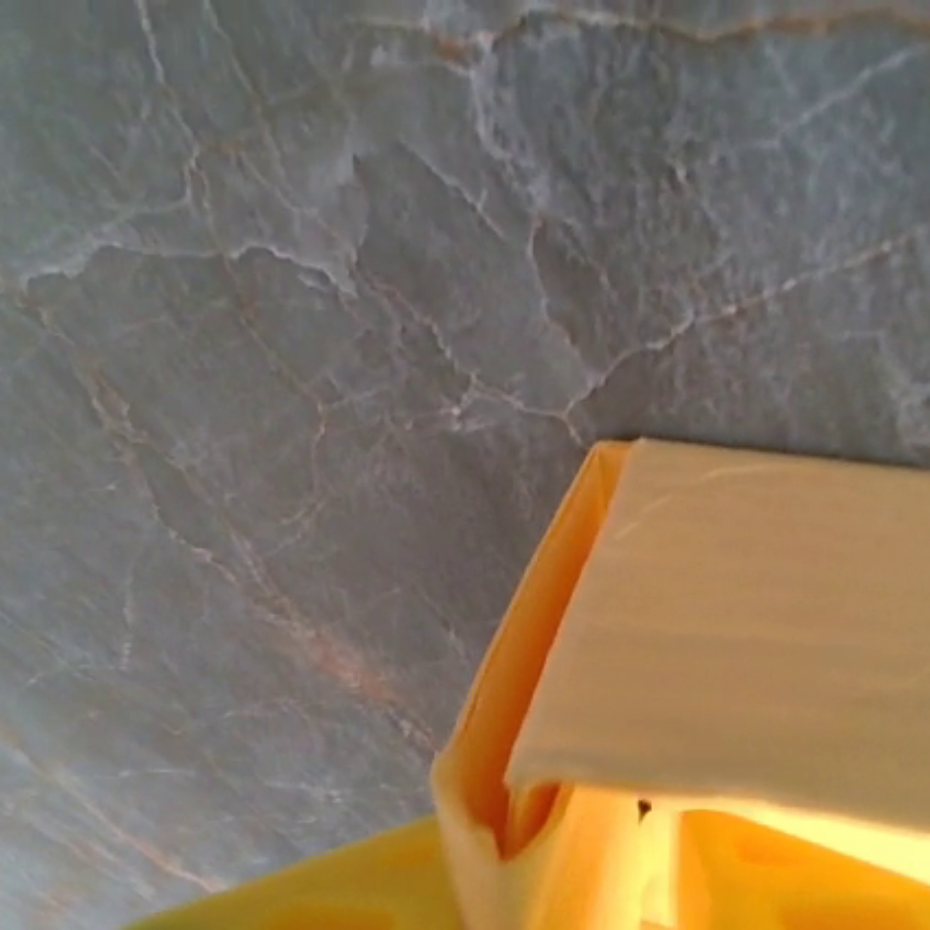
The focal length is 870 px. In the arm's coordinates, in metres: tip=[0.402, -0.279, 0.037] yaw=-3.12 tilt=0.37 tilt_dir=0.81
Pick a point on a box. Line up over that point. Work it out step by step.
Box: pixel (911, 637)
Where the gripper would land: (626, 696)
Gap right in the picture: about 0.025 m
Gap up in the picture: about 0.042 m
Picture right, in the arm's axes = (cos(yaw), sin(yaw)) = (cos(-3.12), sin(-3.12)) = (-1.000, -0.022)
Picture up, in the arm's axes = (-sin(yaw), cos(yaw)) = (0.022, -1.000)
Move = gap right * picture right + gap up * picture up = 0.025 * (-1.000, -0.022) + 0.042 * (0.022, -1.000) = (-0.024, -0.043) m
Target = tip + move = (0.402, -0.279) + (-0.024, -0.043) = (0.378, -0.322) m
Length of the move = sqrt((-0.024)^2 + (-0.043)^2) = 0.049 m
Lined up already (within 0.02 m)? 0.049 >= 0.02, so no
